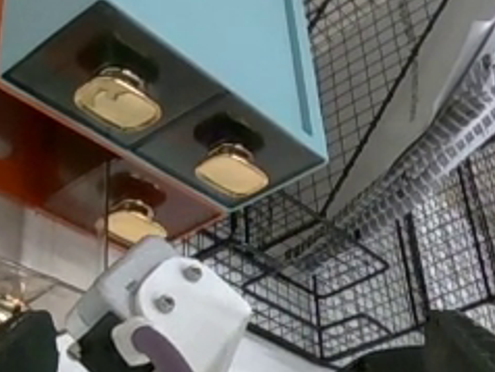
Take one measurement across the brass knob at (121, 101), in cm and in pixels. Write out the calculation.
Actual span ≈ 2.6 cm
Edge pixels: (102, 120), (142, 81)
Apparent span = √((142 − 102)² + (120 − 81)²) = 56 px
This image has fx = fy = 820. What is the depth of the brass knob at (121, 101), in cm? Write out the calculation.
Depth = focal length × actual span / apparent span = 820 × 2.6 / 56 = 38.1 cm
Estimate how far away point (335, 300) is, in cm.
69.2
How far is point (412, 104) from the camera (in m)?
0.553
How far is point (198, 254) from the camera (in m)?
0.559
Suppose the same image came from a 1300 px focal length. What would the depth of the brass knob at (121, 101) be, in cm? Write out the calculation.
Depth = focal length × actual span / apparent span = 1300 × 2.6 / 56 = 60.4 cm
